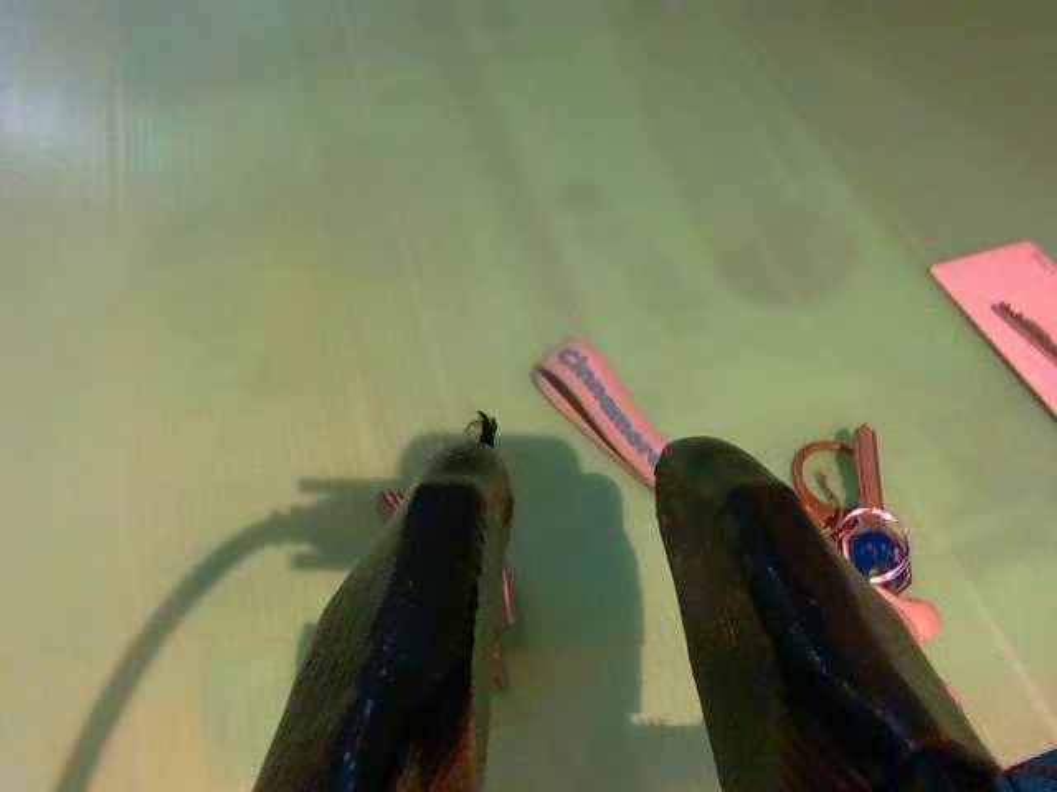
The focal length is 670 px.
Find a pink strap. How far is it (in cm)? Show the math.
Position in the image: (603, 406)
Endpoints: (585, 433), (626, 392)
Size in pixels = √((626 − 585)² + (433 − 392)²) = 58 px
Physical size ≈ 1.7 cm
Distance = focal length × physical size ÷ size in pixels = 670 × 1.7 ÷ 58 = 19.6 cm
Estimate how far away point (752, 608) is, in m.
0.068
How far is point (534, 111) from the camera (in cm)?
27.3
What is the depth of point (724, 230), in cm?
25.0
